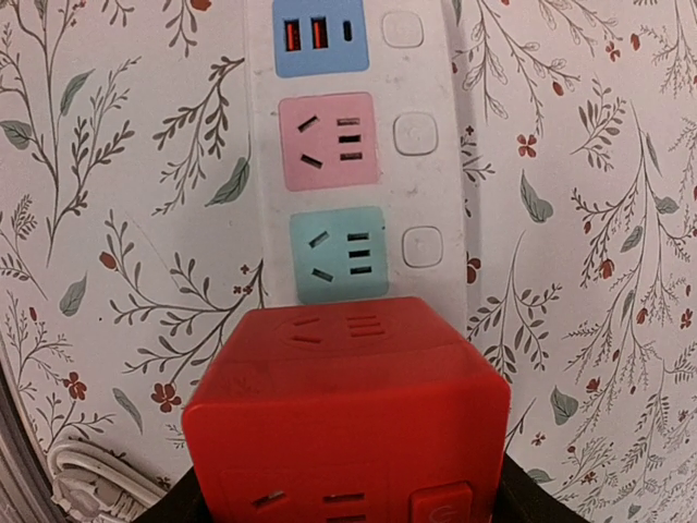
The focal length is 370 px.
Query: I'm wondering whether the pink round socket hub at (328, 131) is less wide than 2 inches.
Result: Yes
Query: Give me the depth of the pink round socket hub at (328, 131). (in inches) Tell me briefly.
Result: 5.0 inches or so.
